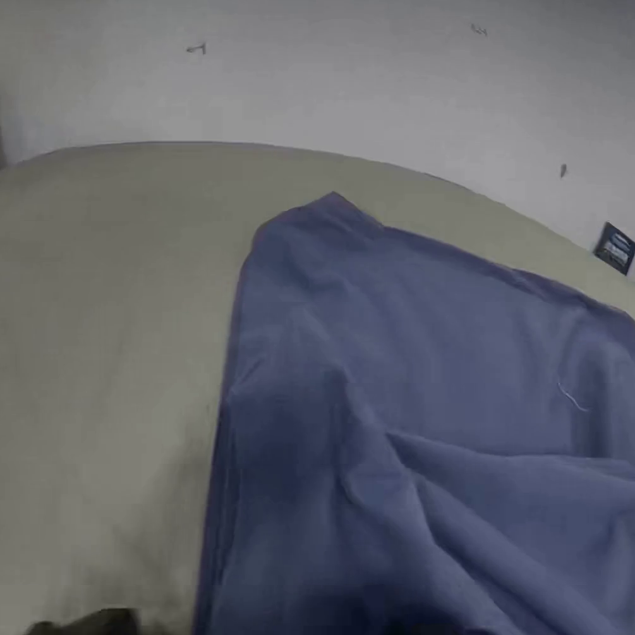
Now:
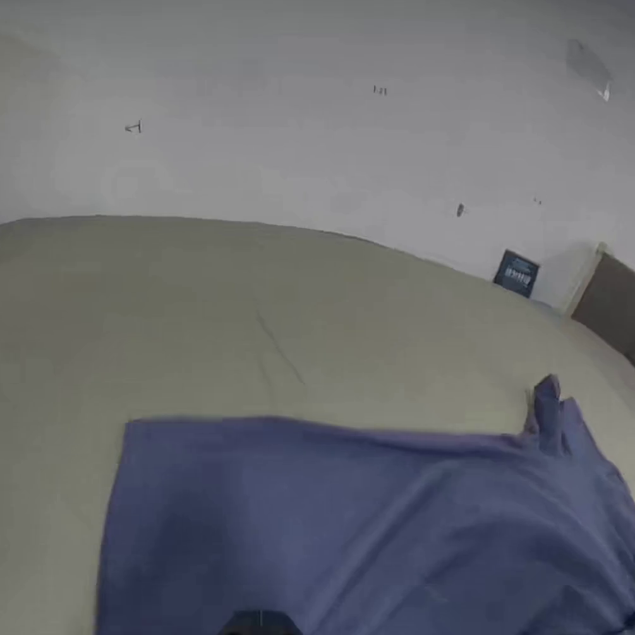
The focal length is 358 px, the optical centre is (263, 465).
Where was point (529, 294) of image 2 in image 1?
[627, 272]
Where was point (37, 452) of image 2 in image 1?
[56, 403]
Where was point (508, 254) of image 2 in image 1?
[608, 227]
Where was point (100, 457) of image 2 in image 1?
[175, 418]
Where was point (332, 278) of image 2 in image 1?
[453, 215]
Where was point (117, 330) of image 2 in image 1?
[194, 232]
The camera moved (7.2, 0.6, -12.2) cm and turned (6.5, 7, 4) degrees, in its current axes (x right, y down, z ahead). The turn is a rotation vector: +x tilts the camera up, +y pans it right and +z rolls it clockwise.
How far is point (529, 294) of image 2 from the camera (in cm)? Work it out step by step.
Match in image 1: (627, 272)
Lens distortion: too large to triangulate
Estimated depth: about 98.3 cm
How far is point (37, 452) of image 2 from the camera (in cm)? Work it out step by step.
Match in image 1: (56, 403)
Lens distortion: too large to triangulate
Estimated depth: about 25.4 cm
